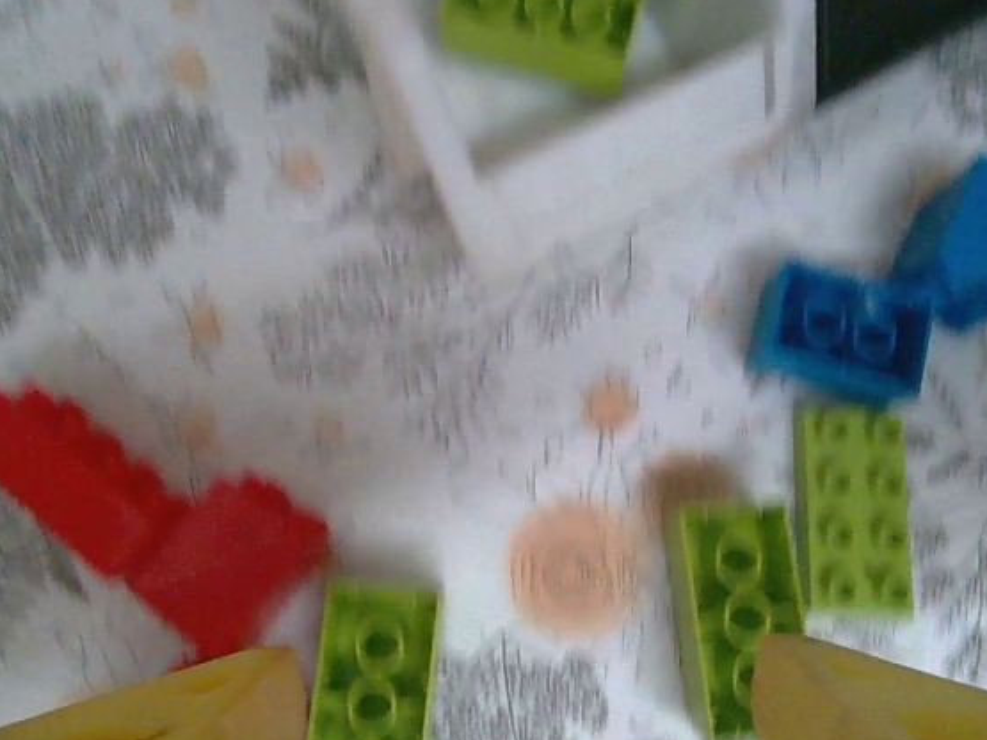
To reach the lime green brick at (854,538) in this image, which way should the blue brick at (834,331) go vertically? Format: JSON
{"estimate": "down"}

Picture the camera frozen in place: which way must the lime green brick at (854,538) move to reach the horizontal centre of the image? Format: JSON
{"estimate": "left"}

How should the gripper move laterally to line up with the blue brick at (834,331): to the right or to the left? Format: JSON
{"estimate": "right"}

